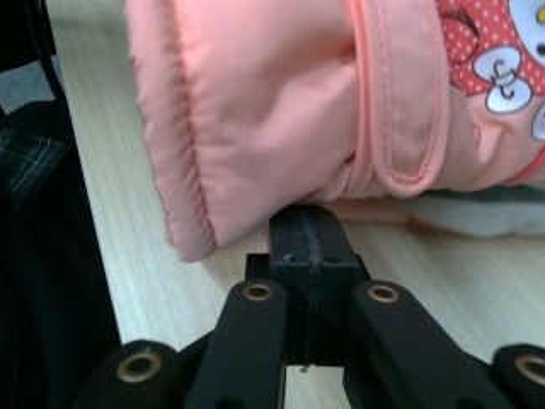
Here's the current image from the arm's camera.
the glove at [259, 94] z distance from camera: 8.0cm.
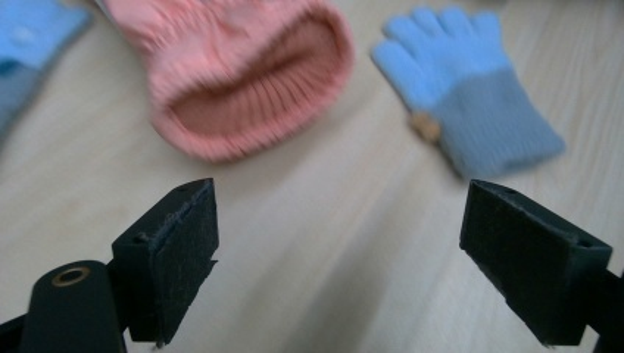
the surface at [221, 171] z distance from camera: 15.6cm.
